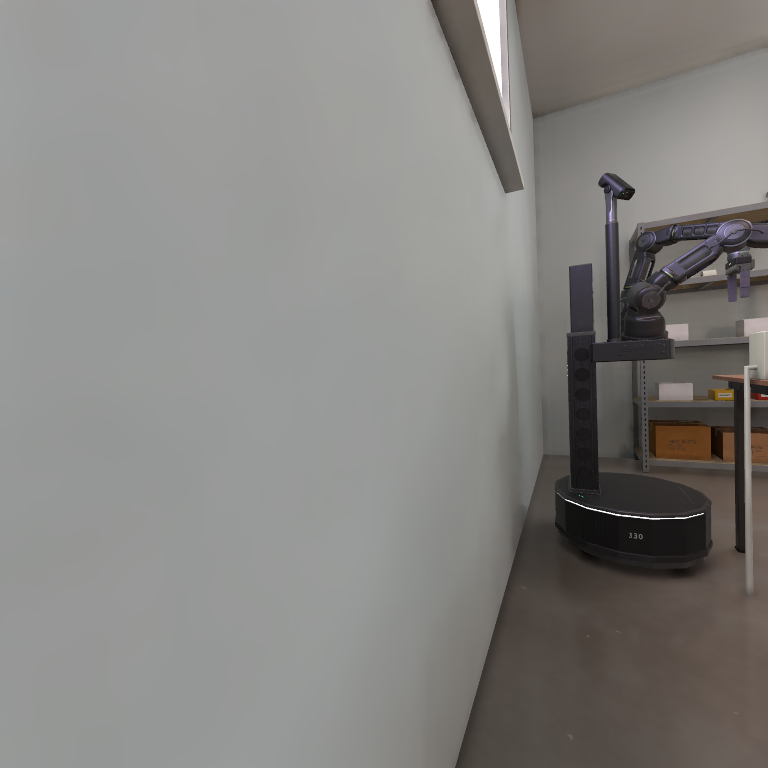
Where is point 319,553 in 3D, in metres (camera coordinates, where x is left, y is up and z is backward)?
(0.067, -0.176, -0.399)

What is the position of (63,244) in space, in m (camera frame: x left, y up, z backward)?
(0.170, 0.074, -0.203)

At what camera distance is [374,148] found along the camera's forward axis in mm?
540

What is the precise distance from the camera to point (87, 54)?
21.6 cm

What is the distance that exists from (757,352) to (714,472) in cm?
195.1

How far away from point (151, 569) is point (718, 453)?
3.582m

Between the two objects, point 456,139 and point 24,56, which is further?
point 456,139

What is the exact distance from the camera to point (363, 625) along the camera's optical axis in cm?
47.7

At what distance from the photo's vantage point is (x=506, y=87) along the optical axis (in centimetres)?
160.8

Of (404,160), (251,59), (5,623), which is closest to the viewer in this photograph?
(5,623)

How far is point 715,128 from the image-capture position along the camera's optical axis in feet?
9.394

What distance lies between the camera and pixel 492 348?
1.327 meters

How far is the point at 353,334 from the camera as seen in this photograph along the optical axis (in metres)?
0.474

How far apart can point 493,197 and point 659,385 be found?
7.315 feet

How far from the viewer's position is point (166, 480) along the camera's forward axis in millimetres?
251

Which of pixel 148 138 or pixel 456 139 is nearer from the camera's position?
pixel 148 138

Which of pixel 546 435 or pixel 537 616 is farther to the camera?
pixel 546 435

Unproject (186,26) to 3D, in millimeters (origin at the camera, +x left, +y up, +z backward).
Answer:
(141, 255, -273)

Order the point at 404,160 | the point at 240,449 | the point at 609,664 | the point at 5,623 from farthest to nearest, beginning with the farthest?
the point at 609,664 → the point at 404,160 → the point at 240,449 → the point at 5,623

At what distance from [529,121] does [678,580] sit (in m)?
3.266

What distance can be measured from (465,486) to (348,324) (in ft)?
2.070

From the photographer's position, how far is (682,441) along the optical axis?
273.9 centimetres

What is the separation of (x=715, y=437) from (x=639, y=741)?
272.3 cm
